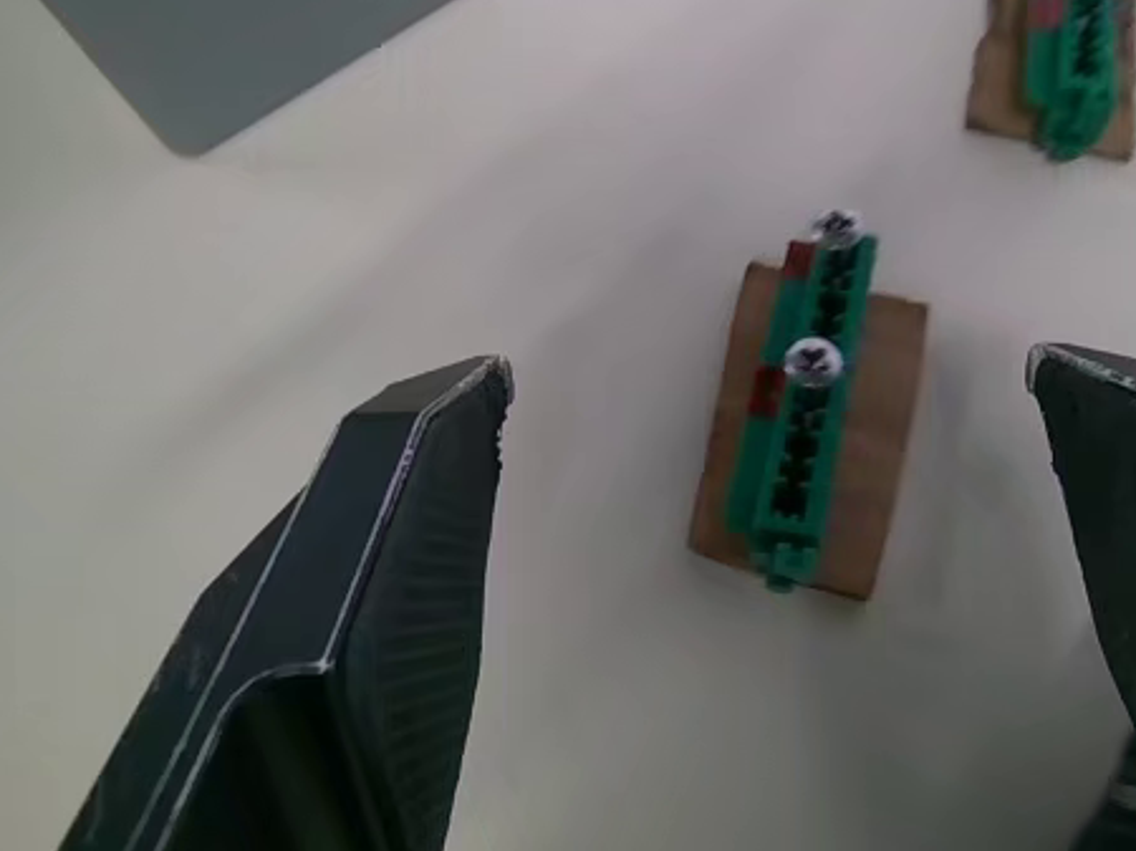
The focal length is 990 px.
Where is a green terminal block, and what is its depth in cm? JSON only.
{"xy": [781, 496], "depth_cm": 11.9}
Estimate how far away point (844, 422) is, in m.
0.131
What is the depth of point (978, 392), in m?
0.137
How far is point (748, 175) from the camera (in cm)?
15.4
